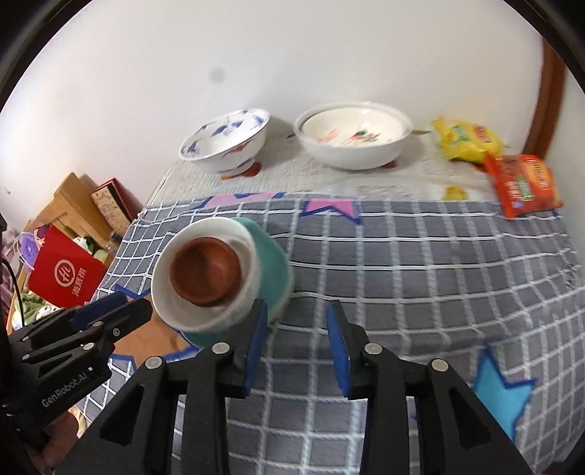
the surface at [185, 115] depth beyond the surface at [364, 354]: 34.3 cm
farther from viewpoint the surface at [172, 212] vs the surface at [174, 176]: the surface at [174, 176]
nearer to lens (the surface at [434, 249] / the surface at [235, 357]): the surface at [235, 357]
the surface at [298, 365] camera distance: 19.7 cm
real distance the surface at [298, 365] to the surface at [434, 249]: 20.7 cm
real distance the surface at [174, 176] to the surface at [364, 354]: 53.7 cm
